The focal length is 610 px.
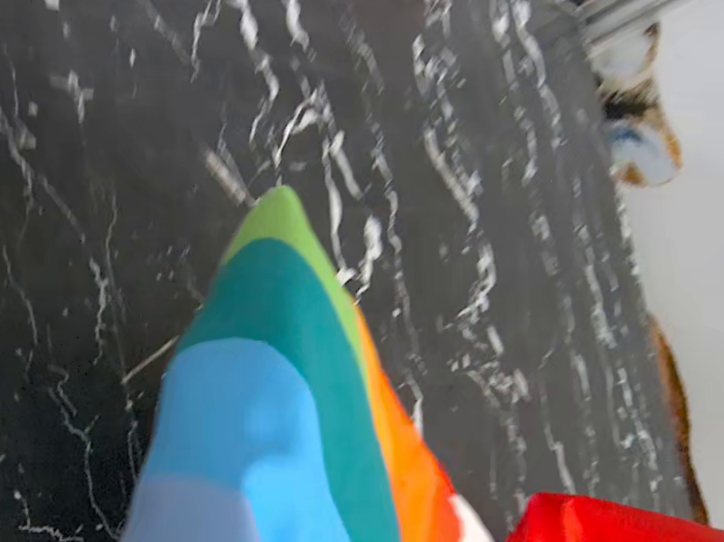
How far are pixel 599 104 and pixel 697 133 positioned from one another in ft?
0.290

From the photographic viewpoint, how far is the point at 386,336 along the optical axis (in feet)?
1.042

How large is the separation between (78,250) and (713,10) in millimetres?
584

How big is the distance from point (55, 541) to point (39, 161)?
0.119 metres

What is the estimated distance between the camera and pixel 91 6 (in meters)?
0.231

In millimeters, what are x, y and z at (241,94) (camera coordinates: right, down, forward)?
(-56, -72, 280)

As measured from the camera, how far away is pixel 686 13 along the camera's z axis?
61.9 cm

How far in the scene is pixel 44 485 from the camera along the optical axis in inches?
6.79

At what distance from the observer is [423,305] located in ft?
1.139

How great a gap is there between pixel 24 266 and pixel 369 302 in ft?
0.557

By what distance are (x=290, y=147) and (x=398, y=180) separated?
7.9cm

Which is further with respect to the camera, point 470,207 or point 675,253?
point 675,253

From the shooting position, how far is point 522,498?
1.244 feet

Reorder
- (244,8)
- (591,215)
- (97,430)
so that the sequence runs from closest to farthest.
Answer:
(97,430)
(244,8)
(591,215)

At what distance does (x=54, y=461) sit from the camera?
17.7cm

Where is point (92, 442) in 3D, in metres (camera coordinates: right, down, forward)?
(-0.090, 0.054, 0.188)

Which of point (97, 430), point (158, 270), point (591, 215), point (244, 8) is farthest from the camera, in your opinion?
point (591, 215)

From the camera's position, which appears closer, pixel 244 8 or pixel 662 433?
pixel 244 8

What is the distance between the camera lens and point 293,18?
12.57 inches

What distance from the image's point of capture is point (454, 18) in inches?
17.43

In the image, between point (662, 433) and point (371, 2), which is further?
point (662, 433)

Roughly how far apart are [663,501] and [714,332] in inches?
6.35

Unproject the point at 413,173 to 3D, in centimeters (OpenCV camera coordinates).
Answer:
(2.5, -4.9, 36.8)
